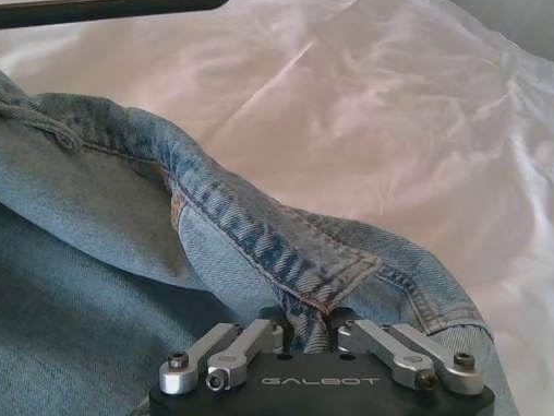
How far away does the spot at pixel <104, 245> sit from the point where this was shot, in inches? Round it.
About 9 in from the camera.
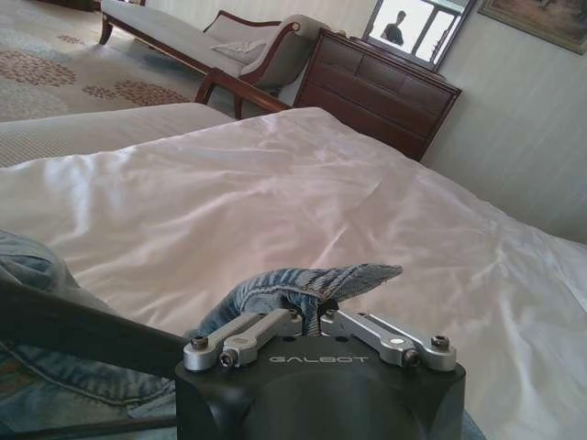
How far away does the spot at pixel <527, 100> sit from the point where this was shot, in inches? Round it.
About 111 in from the camera.
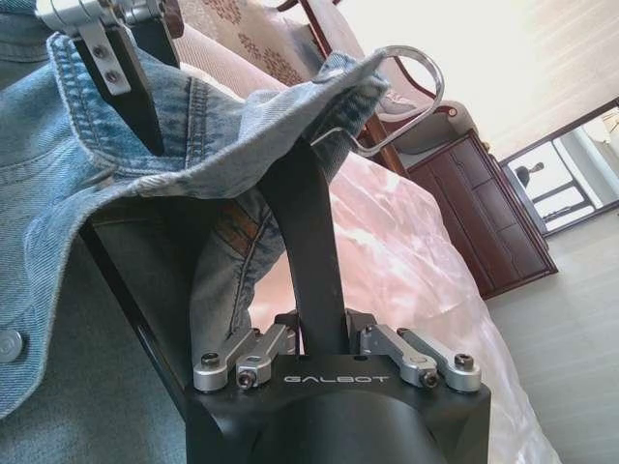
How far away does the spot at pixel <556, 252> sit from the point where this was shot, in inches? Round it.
About 114 in from the camera.
